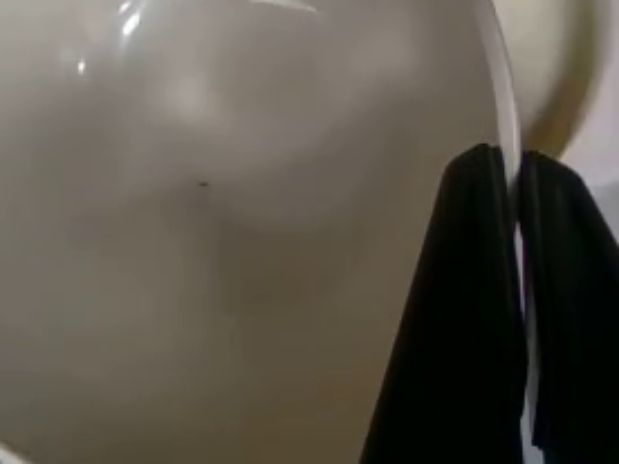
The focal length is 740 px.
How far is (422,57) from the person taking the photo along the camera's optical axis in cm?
16.5

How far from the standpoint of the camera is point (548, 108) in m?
0.248

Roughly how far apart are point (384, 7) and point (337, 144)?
38 mm

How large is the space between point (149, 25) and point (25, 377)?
0.294 ft

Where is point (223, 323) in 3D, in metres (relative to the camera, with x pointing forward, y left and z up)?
(0.200, 0.021, -0.024)

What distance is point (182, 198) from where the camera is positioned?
206mm

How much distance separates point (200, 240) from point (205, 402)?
4.3 cm

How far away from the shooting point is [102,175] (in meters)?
0.203

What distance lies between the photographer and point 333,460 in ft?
0.511

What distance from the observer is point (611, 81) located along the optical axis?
238mm

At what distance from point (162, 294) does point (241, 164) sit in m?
0.039

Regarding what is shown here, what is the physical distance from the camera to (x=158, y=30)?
19.6cm

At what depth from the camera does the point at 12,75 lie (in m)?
0.191

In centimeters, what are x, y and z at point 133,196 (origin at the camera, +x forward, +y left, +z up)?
(20.5, 4.4, 1.0)

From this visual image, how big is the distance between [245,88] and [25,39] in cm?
5.2

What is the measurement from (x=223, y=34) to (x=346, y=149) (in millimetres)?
43

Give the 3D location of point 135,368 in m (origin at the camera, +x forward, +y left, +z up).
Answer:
(0.193, 0.041, -0.033)

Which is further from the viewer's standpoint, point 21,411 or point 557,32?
point 557,32

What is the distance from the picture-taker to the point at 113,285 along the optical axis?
20.1cm

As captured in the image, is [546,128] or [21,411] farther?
[546,128]
